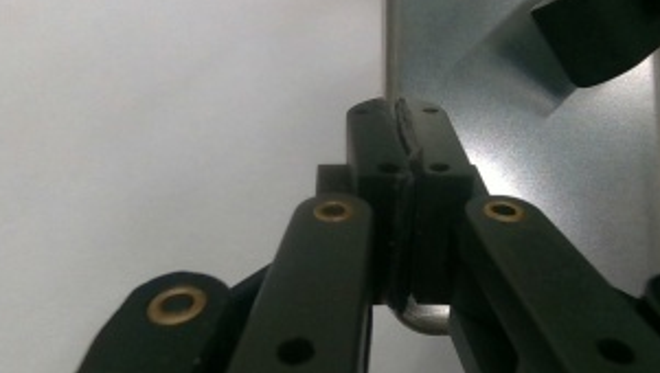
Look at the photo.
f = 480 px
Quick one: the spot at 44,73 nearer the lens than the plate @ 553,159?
no
